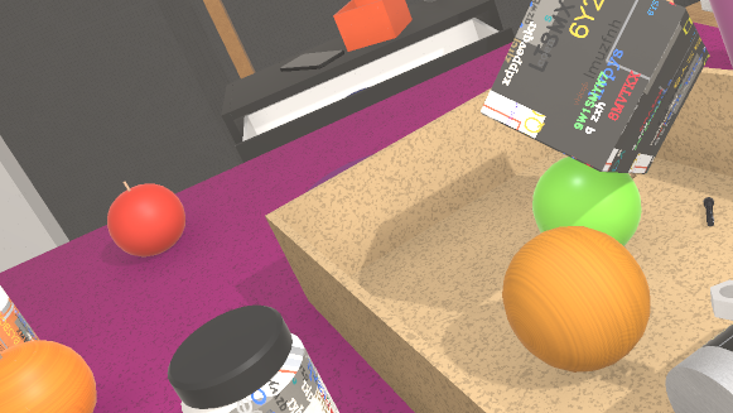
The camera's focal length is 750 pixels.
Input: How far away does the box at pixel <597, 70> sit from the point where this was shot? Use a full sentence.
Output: The distance from the camera to the box at pixel <597, 70> is 12.8 inches.
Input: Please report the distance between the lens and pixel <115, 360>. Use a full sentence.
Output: The distance from the camera to pixel <115, 360> is 23.0 inches.
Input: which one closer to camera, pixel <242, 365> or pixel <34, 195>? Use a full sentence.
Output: From the camera's viewpoint, the closer of pixel <242, 365> and pixel <34, 195> is pixel <242, 365>.
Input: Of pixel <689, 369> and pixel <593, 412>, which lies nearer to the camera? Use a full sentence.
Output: Between pixel <689, 369> and pixel <593, 412>, the one more in the foreground is pixel <689, 369>.
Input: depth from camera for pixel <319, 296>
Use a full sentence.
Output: Pixel <319, 296> is at a depth of 19.1 inches.
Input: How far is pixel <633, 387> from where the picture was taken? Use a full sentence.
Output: The photo places pixel <633, 387> at a depth of 13.8 inches.
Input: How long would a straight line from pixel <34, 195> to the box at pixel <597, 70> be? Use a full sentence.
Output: The real-world distance between pixel <34, 195> and the box at pixel <597, 70> is approximately 95.5 inches.
